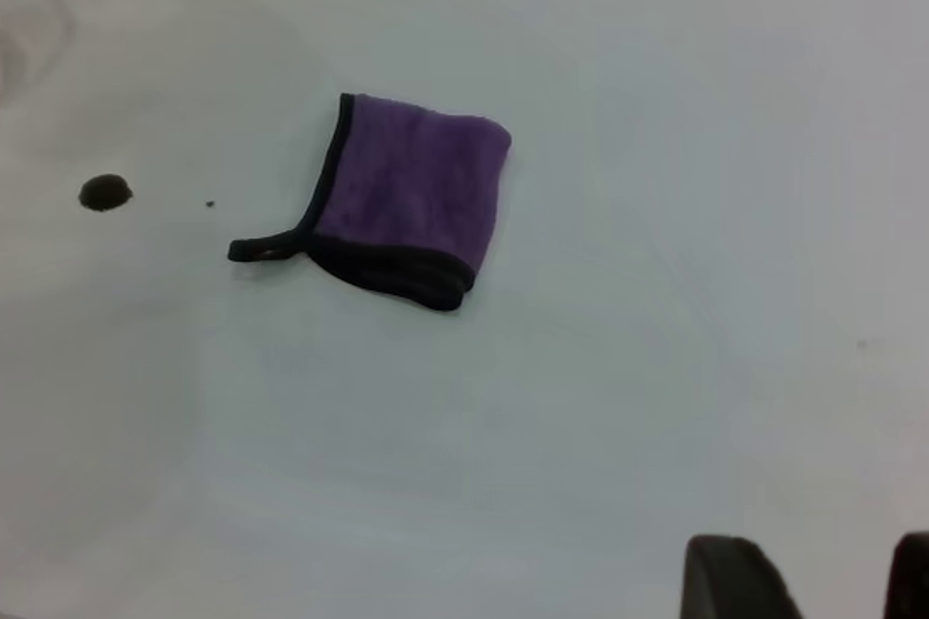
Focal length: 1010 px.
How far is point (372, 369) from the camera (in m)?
0.53
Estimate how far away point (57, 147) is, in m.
0.59
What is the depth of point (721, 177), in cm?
61.7
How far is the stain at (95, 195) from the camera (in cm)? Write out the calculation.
Actual size ≈ 2.8 cm
Edges: (78, 200), (128, 186)
Apparent size = √((128 - 78)² + (200 - 186)²) = 52 px
Distance = focal length × actual size / apparent size = 1010 × 2.8 / 52 = 54.4 cm
